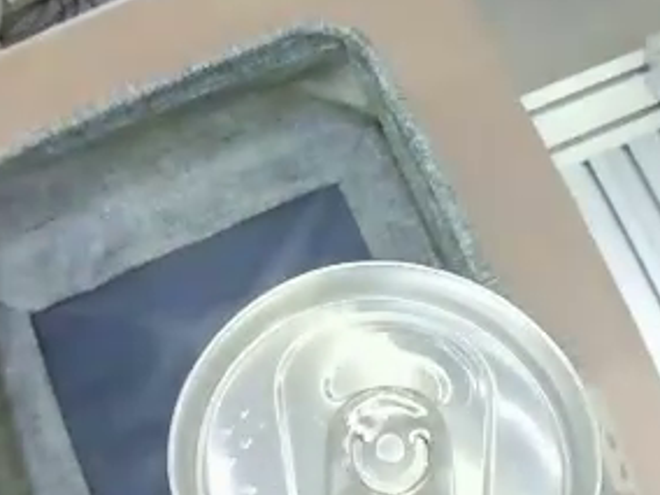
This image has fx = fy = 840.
Tell me by how much the spot at (87, 180) is farther from the camera than the blue drink can at (382, 465). Answer: Around 278 millimeters.
Quick one: the spot at (400, 191) nearer the lens than the spot at (212, 419)? Return a boolean. Answer: False
Depth comparison between the spot at (135, 361) and the spot at (556, 410): which is farther? Answer: The spot at (135, 361).
Estimate the distance from the camera to the spot at (263, 259). Answer: Around 386 millimeters.
How far back from the lens is the spot at (454, 303)? Answer: Around 108 millimeters.
How far are the spot at (556, 410) and the blue drink can at (382, 465) from each other? Answer: Around 24 millimeters.
How much distance lies between the spot at (212, 419) and the spot at (135, 361), point to point? Answer: Around 288 millimeters.
